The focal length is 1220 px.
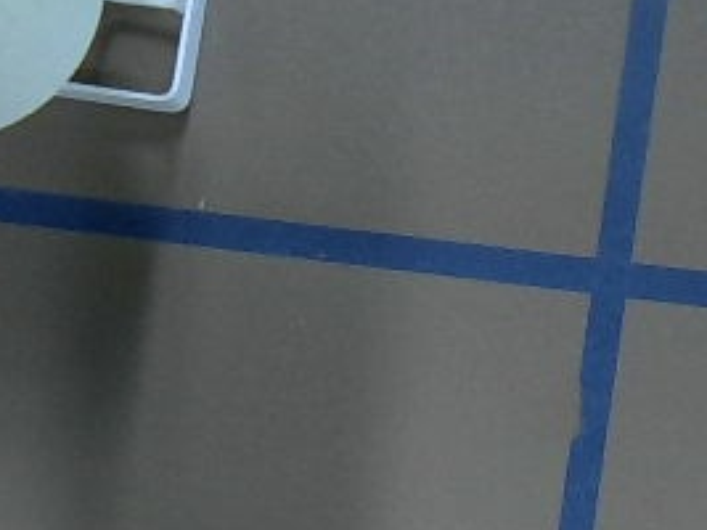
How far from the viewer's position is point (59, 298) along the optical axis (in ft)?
1.163

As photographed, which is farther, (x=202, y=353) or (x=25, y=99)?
(x=202, y=353)

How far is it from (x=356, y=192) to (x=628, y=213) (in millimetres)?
76

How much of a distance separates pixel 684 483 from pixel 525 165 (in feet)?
0.323

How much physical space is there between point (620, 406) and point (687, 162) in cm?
6.9

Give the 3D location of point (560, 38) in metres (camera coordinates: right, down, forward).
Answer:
(0.057, -0.062, 0.343)

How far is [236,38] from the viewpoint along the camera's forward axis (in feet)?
1.159

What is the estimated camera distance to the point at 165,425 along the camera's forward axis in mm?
348

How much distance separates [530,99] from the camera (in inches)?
13.52

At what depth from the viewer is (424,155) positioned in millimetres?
346

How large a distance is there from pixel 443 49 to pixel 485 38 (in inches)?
0.47

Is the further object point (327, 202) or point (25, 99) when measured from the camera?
point (327, 202)

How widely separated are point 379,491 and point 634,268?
9.4 centimetres

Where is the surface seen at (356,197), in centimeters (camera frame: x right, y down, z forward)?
(0.1, -1.9, 34.7)

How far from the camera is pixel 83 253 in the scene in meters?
0.355

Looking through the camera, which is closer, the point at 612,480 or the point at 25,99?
the point at 25,99

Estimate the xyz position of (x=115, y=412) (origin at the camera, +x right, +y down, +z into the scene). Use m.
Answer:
(-0.068, 0.042, 0.350)

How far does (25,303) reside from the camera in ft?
1.167

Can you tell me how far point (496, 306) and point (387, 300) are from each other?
0.030 m

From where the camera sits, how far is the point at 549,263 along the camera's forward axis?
33.9 cm

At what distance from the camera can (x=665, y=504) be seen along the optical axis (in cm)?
33.0
